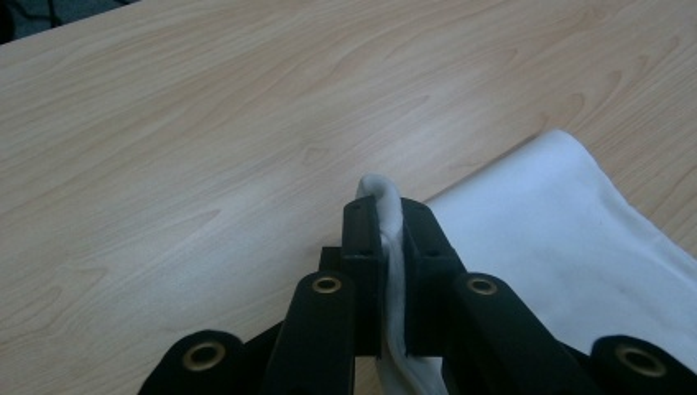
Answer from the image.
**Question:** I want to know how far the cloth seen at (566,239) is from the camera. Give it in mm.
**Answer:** Around 237 mm.

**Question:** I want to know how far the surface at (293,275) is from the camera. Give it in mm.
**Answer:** Around 219 mm.

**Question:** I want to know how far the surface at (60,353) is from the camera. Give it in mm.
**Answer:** Around 194 mm.

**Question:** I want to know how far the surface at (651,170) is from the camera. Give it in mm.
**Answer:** Around 270 mm.

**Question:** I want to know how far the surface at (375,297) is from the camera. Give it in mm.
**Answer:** Around 76 mm.

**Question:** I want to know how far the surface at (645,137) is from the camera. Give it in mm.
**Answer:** Around 281 mm.

